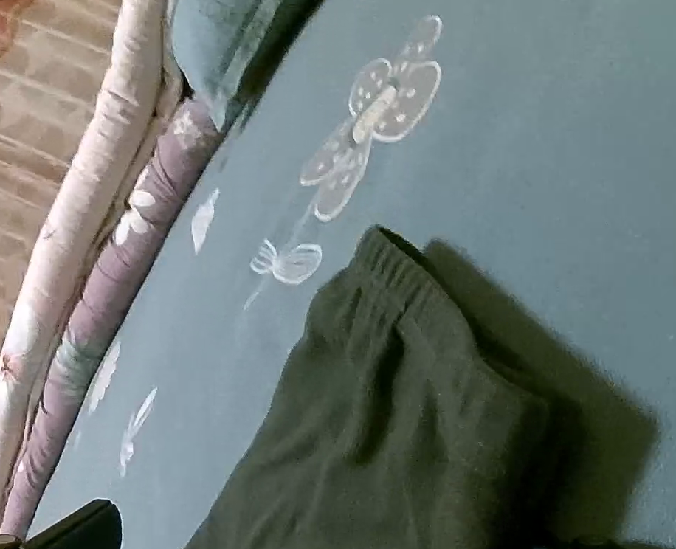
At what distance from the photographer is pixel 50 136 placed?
86.58 inches

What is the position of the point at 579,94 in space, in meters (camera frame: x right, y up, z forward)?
(0.093, 0.074, 0.192)

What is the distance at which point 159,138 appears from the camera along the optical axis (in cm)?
91.5

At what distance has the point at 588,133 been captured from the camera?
0.589 feet

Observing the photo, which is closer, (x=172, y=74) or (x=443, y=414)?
(x=443, y=414)

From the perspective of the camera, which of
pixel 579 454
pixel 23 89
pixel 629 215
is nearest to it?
pixel 579 454

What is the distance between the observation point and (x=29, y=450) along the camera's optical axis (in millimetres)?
1071

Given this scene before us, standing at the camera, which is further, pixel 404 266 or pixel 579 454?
pixel 404 266

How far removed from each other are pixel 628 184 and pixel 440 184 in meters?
0.106

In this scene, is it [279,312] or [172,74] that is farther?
[172,74]

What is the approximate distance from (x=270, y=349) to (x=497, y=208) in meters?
0.176

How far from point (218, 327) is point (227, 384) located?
8.0cm

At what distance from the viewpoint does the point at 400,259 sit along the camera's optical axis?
0.172m

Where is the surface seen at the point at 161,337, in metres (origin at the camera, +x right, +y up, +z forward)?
(-0.200, -0.068, 0.601)

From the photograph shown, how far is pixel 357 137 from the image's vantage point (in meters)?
0.371

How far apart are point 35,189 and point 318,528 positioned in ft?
8.389

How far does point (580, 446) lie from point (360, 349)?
8.0 cm

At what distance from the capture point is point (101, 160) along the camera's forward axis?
2.930 feet

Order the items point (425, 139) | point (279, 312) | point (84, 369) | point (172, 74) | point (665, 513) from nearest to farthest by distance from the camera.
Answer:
point (665, 513) < point (425, 139) < point (279, 312) < point (172, 74) < point (84, 369)

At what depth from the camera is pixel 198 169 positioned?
89.5 centimetres

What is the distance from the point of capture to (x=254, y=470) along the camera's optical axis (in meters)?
0.246

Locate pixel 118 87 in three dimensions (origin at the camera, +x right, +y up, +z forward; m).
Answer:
(-0.364, 0.336, 0.856)

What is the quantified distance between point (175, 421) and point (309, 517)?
28.1cm
